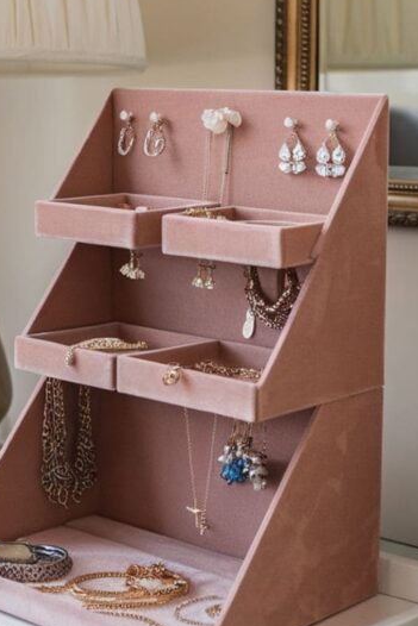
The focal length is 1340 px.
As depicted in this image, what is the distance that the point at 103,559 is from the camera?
40.4 inches

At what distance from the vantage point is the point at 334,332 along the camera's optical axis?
91 centimetres

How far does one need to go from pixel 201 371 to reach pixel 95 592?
7.1 inches

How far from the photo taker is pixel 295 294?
953 millimetres

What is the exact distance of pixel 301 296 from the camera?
0.88m

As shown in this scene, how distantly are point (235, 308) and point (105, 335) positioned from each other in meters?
0.12

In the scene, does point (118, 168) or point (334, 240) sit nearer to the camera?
point (334, 240)

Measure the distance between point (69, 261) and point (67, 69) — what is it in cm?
31

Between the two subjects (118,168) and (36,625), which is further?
(118,168)

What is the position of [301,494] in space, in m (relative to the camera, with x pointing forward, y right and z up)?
(0.89, 0.06, -0.12)

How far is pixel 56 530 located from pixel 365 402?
287 mm

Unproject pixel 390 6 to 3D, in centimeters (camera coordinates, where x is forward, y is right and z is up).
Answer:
(110, 15, 25)

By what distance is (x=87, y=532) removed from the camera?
1.08m

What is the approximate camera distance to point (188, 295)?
3.41 feet

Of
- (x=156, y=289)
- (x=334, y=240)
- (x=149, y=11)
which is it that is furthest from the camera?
(x=149, y=11)

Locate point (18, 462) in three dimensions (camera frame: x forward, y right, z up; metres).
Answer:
(1.02, -0.14, -0.11)

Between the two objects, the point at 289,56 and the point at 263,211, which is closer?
the point at 263,211

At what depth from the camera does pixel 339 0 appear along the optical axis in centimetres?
114

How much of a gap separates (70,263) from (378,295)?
25 cm

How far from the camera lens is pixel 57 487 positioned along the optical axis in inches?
41.9

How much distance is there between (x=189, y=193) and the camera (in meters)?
1.02

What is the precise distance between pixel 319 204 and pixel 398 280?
23 centimetres

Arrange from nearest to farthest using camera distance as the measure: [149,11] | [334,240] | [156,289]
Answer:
1. [334,240]
2. [156,289]
3. [149,11]
